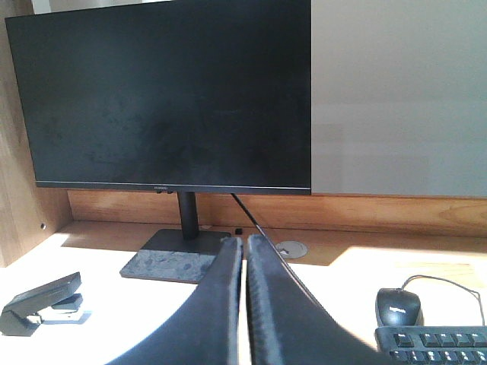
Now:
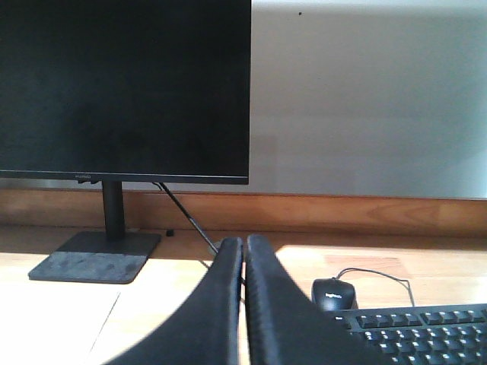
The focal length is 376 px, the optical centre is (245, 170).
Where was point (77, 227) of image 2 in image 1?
[158, 224]
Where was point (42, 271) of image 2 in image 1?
[131, 269]
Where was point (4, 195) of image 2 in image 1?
[96, 195]
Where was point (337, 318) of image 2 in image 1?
[400, 335]
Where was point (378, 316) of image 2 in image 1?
[443, 335]
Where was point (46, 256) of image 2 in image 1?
[134, 254]
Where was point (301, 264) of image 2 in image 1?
[366, 269]
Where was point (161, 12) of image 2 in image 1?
[224, 35]
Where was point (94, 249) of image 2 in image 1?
[173, 247]
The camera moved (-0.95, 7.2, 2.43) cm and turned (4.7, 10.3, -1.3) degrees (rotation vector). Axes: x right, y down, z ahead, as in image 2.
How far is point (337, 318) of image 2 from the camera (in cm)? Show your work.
Match in image 1: (400, 335)
Lens distortion: small
With the camera's turn undone = (400, 335) rotated by (-4.7, -10.3, 1.3) degrees = (326, 366)
Disparity in y = 366 - 318 = 48 px
Pixels from centre = 366 - 170 = 196 px
Depth = (focal length * move down - pixels from centre * move ahead) / disparity = (376 * 7.2 - 196 * 2.43) / 48 = (2707.2 - 476.28) / 48 = 2230.92 / 48 = 46.5 cm
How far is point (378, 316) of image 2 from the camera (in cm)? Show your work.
Match in image 1: (443, 335)
Lens distortion: small
With the camera's turn undone = (443, 335) rotated by (-4.7, -10.3, 1.3) degrees = (365, 363)
Disparity in y = 363 - 316 = 47 px
Pixels from centre = 363 - 170 = 193 px
Depth = (focal length * move down - pixels from centre * move ahead) / disparity = (376 * 7.2 - 193 * 2.43) / 47 = (2707.2 - 468.99) / 47 = 2238.21 / 47 = 47.6 cm
